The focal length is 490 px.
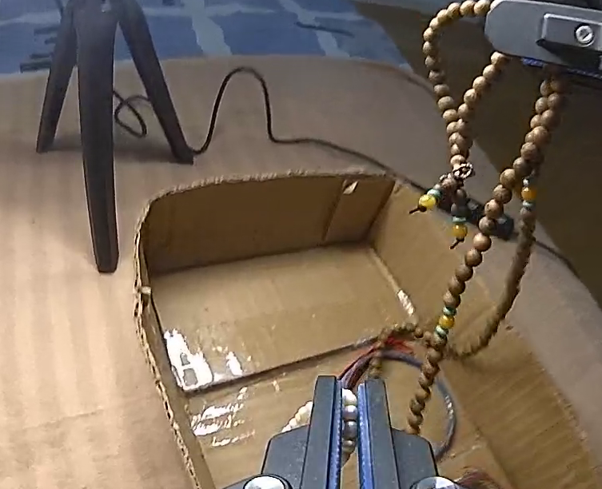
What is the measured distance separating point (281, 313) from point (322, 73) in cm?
31.8

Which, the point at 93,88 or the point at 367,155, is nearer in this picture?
the point at 93,88

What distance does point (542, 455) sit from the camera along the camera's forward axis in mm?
226

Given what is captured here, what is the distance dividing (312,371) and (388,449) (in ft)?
0.583

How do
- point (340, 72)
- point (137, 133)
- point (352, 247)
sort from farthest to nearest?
1. point (340, 72)
2. point (137, 133)
3. point (352, 247)

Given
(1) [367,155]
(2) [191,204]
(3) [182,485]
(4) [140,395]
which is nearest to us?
(3) [182,485]

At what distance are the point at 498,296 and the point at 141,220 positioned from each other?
0.257 m

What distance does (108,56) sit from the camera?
241 mm

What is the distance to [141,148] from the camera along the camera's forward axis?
36.7 centimetres

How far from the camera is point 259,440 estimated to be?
234 mm

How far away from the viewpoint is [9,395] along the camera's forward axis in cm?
21.9

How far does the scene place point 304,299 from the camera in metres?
0.299

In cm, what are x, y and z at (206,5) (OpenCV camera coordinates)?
(-13.2, -32.2, 60.4)

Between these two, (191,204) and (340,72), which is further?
(340,72)

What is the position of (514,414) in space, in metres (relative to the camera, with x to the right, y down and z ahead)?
(0.118, 0.094, 0.244)

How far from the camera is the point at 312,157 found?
0.406m

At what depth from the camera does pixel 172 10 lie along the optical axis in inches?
22.61

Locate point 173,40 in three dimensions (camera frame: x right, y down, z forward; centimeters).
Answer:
(-14.7, -23.1, 51.5)

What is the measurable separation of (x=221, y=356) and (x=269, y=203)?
0.092 m

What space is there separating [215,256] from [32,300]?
11.6cm

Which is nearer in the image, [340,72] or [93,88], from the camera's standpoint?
[93,88]

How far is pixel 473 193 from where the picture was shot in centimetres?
43.5

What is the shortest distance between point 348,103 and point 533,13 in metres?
0.363
